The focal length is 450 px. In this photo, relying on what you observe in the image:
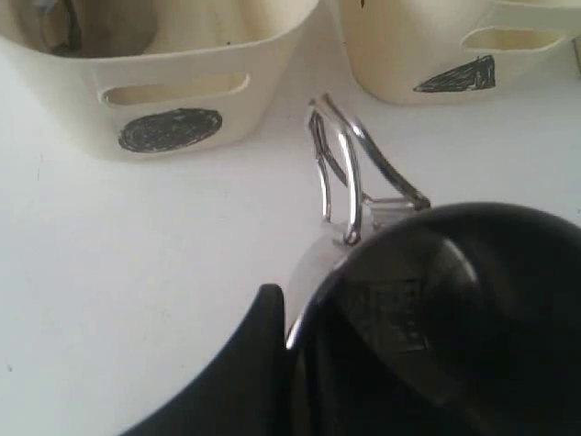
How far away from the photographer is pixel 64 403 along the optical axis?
287 mm

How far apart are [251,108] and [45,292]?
18.3 centimetres

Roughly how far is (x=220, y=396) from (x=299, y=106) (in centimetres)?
34.8

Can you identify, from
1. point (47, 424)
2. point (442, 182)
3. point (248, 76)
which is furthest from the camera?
point (442, 182)

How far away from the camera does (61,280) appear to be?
308mm

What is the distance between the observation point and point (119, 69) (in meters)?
0.21

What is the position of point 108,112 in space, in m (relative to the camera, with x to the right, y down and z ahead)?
(-0.103, -0.060, 0.255)

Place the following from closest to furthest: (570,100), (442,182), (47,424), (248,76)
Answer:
(248,76) → (47,424) → (442,182) → (570,100)

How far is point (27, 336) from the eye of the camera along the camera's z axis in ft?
0.96

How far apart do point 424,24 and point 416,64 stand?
4.1cm

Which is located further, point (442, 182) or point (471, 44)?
point (442, 182)

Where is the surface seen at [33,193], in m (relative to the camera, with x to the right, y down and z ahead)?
(-0.182, -0.018, 0.321)

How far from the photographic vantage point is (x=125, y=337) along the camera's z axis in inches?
12.06

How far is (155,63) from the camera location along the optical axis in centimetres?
21.1

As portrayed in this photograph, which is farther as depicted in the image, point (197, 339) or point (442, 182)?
point (442, 182)

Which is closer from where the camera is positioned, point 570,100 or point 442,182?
point 442,182

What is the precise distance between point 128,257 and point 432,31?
263 millimetres

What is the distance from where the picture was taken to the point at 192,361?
1.023 ft

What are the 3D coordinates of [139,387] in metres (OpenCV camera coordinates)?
(-0.098, 0.109, 0.299)

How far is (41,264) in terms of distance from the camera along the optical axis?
30.8 centimetres

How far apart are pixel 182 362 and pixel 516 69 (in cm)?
34.5

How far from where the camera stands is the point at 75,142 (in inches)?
12.77

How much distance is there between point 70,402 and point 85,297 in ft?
0.21
